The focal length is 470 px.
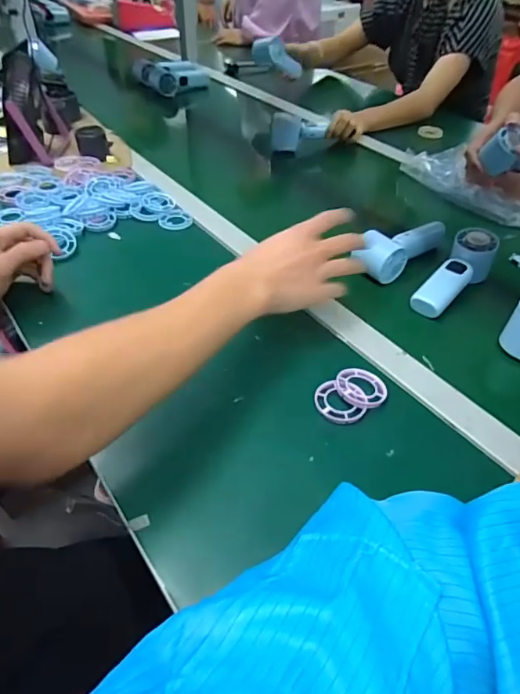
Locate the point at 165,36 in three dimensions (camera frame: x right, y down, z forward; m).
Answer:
(-0.330, -1.086, 1.658)

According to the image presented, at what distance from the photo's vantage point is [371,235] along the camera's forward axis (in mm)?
628

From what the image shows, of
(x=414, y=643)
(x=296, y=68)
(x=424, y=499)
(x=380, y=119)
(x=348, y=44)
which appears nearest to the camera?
(x=414, y=643)

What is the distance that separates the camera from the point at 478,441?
0.448m

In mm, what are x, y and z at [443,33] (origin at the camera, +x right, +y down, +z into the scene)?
(425, -726, 1097)

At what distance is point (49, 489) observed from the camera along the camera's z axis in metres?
0.745

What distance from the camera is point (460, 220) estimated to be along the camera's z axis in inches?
33.74

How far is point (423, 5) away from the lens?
3.842 ft

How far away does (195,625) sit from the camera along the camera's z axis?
19.5cm

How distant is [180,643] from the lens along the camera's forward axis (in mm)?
187

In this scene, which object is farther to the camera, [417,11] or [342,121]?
[417,11]

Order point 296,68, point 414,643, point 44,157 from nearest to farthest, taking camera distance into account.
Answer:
point 414,643 → point 44,157 → point 296,68

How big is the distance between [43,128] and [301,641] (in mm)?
1074

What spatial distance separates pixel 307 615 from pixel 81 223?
2.170 ft

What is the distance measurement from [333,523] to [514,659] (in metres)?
0.096

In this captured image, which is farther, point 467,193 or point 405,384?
point 467,193

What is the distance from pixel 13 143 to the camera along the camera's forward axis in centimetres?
84.0

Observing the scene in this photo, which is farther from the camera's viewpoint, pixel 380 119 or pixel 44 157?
pixel 380 119

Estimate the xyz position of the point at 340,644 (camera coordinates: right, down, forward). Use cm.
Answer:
(3.2, 11.8, 18.9)

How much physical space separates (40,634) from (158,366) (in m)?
0.307

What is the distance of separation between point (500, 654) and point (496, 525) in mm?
55

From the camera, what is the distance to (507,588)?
0.722 ft

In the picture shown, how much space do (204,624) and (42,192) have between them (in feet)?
2.498
